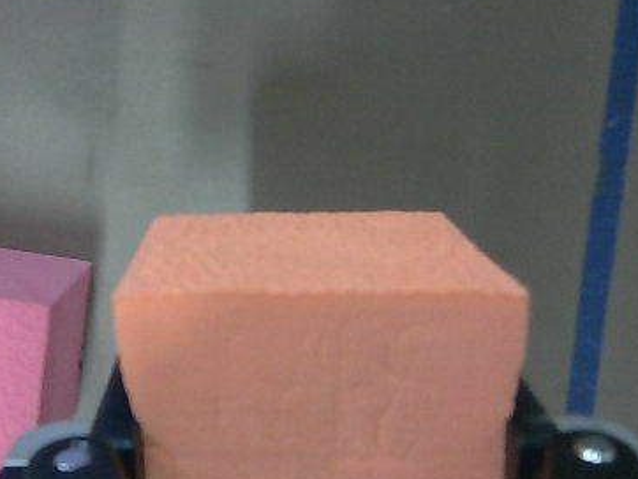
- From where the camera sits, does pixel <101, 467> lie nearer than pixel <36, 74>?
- yes
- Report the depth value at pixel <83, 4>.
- 0.268 meters
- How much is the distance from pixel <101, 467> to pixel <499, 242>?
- 0.201 meters
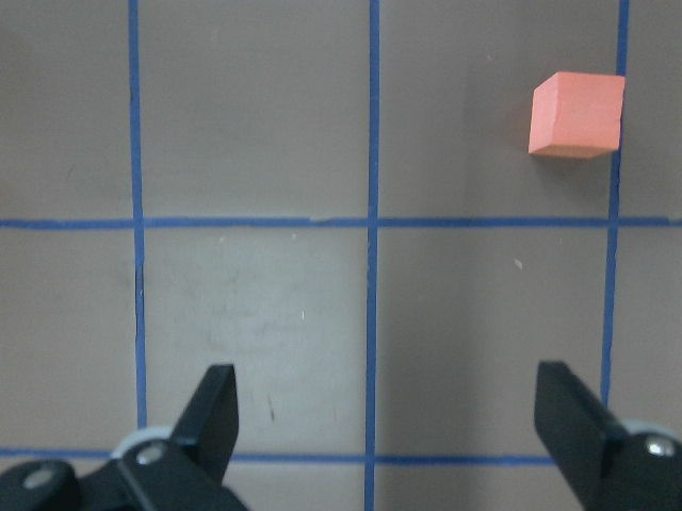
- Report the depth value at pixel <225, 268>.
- 0.486 meters
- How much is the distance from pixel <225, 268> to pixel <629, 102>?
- 0.434 meters
